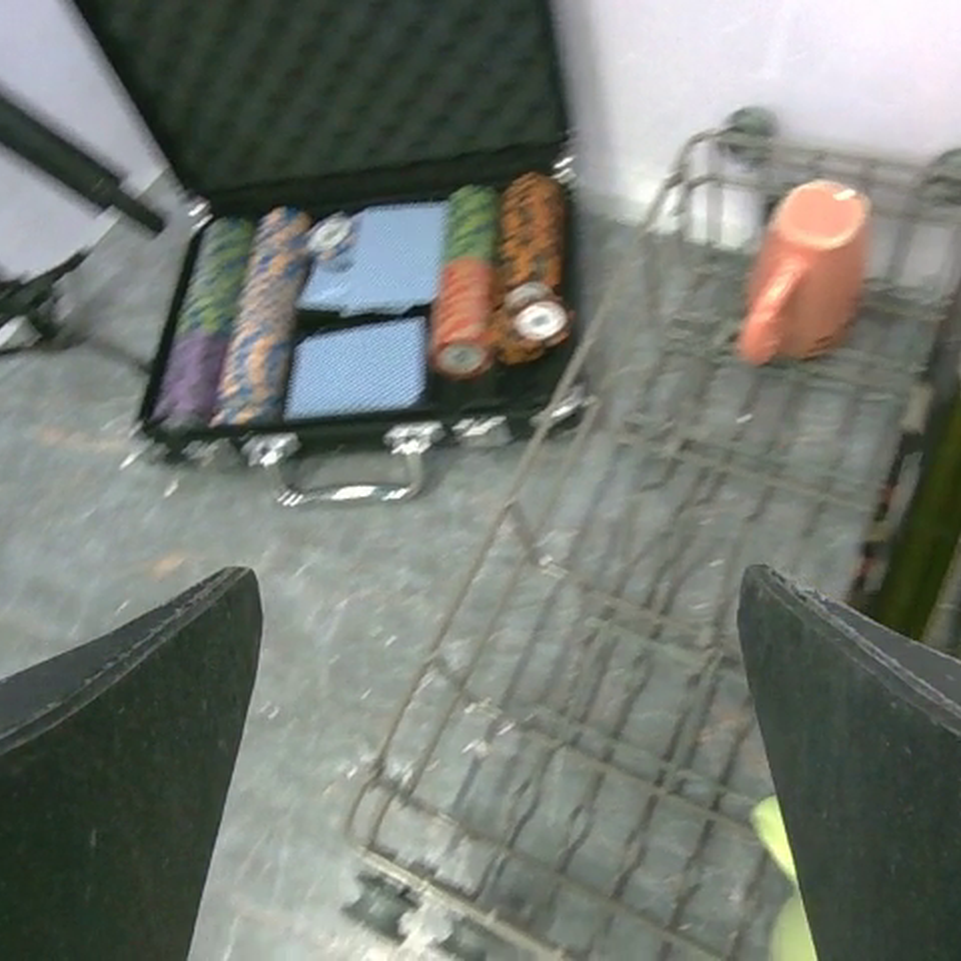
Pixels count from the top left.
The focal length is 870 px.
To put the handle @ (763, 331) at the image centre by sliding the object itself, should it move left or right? Left
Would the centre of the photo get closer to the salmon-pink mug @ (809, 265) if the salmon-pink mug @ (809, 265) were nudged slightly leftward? Yes
